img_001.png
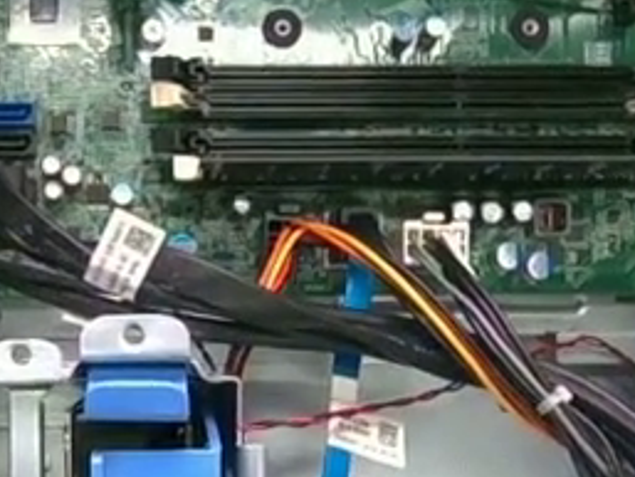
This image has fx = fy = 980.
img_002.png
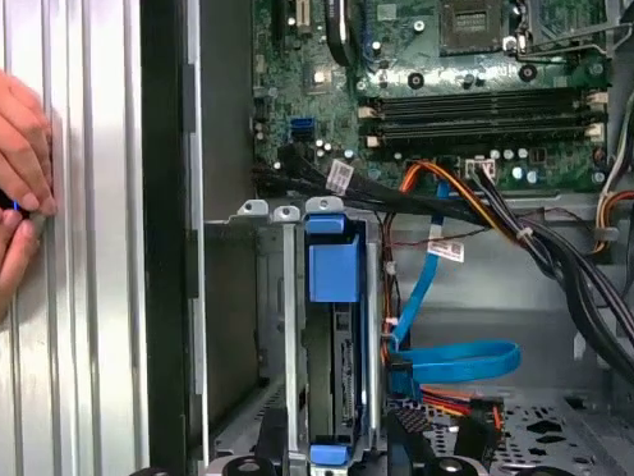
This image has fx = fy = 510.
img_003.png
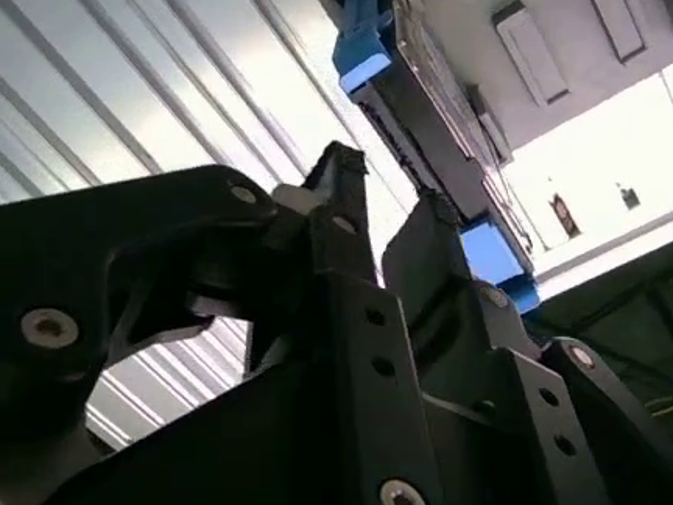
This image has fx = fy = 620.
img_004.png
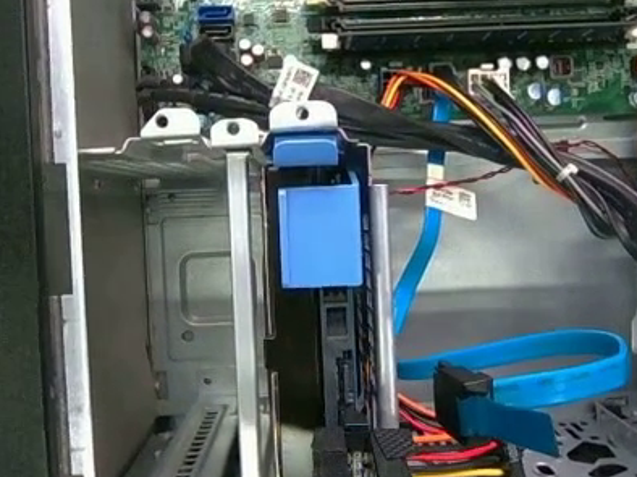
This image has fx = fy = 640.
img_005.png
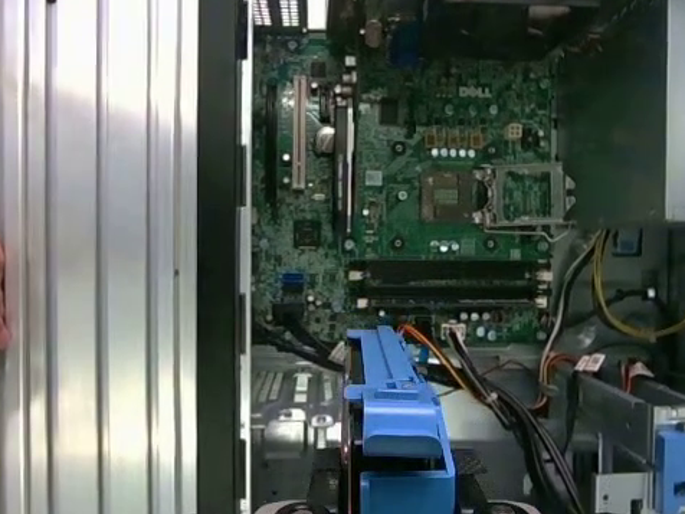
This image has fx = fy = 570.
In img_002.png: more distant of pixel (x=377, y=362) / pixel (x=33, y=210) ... Pixel (x=33, y=210)
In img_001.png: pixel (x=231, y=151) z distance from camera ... 0.29 meters
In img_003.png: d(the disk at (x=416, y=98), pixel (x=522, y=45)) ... 0.15 meters
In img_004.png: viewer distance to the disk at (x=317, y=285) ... 0.17 meters
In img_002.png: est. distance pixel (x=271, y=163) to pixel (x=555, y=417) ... 0.26 meters
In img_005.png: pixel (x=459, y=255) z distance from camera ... 0.45 meters
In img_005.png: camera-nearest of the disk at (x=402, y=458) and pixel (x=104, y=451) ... The disk at (x=402, y=458)
